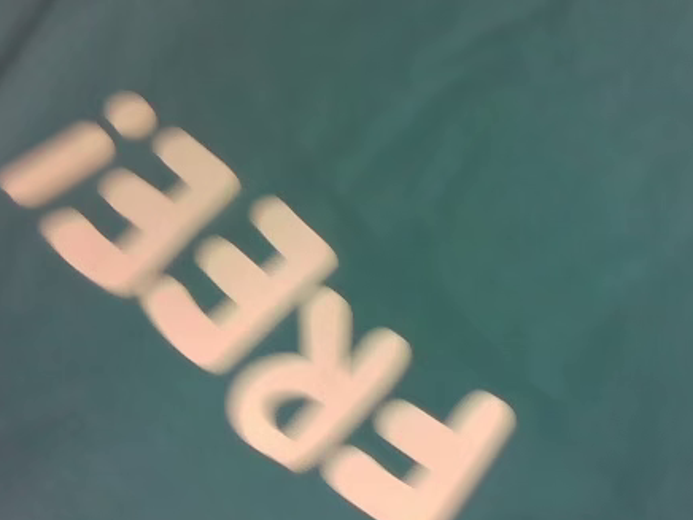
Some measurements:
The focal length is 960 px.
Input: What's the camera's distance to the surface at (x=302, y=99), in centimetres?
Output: 31.6 centimetres.
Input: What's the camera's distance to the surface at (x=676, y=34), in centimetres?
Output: 32.1 centimetres.
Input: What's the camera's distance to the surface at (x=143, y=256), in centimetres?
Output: 29.4 centimetres.
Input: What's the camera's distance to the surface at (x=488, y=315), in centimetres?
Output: 28.0 centimetres.
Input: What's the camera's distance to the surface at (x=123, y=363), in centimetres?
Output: 28.0 centimetres.
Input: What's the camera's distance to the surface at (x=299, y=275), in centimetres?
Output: 28.9 centimetres.
